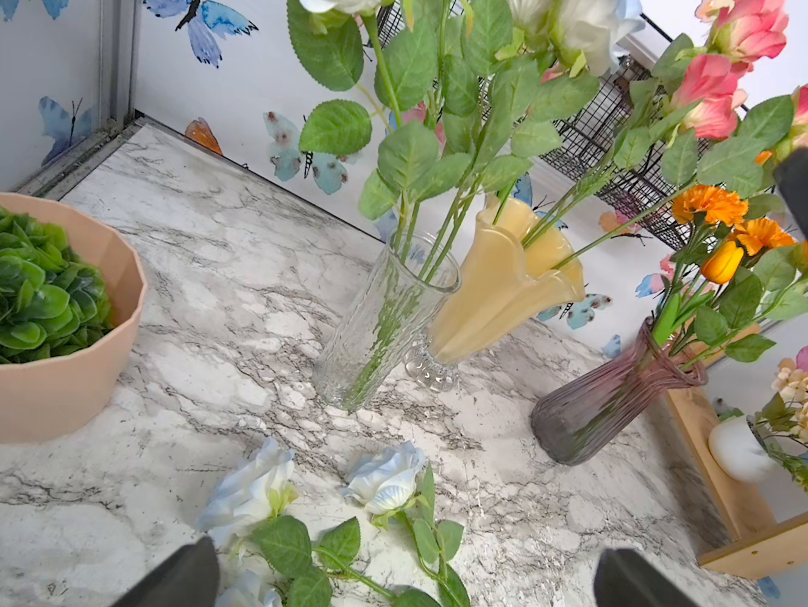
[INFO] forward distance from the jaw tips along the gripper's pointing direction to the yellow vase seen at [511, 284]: 0.32 m
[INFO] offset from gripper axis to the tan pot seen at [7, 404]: left by 0.25 m, down by 0.06 m
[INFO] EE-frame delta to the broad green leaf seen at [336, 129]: left by 0.05 m, up by 0.08 m, forward by 0.24 m
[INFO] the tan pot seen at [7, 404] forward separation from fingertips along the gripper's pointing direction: 0.15 m
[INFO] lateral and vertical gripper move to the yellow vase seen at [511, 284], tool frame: right by 0.11 m, down by 0.06 m
